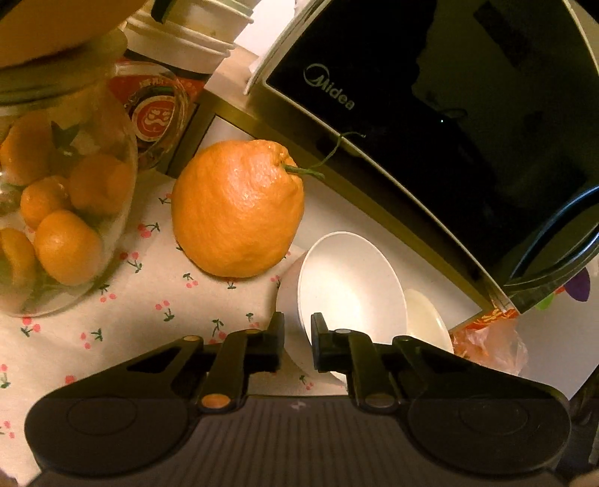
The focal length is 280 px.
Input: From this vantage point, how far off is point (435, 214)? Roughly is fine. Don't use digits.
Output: twenty-two centimetres
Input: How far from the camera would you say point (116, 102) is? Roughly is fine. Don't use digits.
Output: ten centimetres
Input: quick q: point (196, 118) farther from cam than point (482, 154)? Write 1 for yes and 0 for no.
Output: 1
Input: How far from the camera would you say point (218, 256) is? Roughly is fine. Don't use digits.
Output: seventeen centimetres
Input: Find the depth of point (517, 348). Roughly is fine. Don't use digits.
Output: forty-seven centimetres
